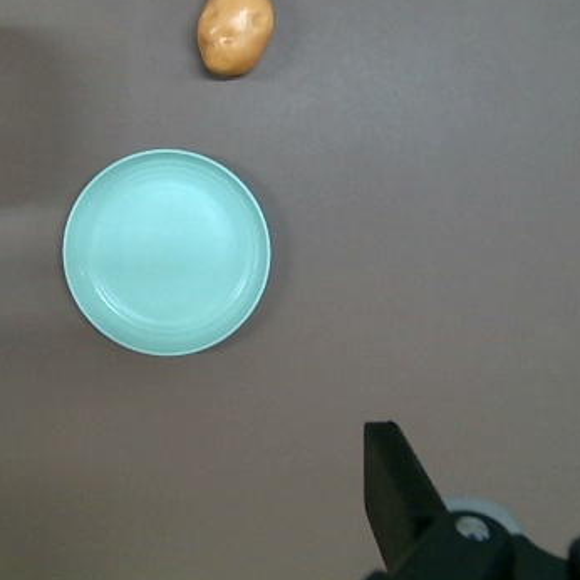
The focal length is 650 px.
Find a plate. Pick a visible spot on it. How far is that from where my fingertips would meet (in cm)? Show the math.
Where the fingertips would meet: at (179, 417), depth ≈ 15.5 cm
Plate: at (166, 235), depth ≈ 63.3 cm
Forward = object depth − fingertip depth = 63.3 − 15.5 = 47.8 cm
Right of the fingertips ≈ -4.3 cm
Down from the fingertips ≈ -1.4 cm
Distance = √(forward² + right² + down²) = √(47.8² + (-4.3)² + (-1.4)²) = 48.0 cm
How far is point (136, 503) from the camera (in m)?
0.657
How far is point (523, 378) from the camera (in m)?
0.641
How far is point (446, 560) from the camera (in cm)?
8.7
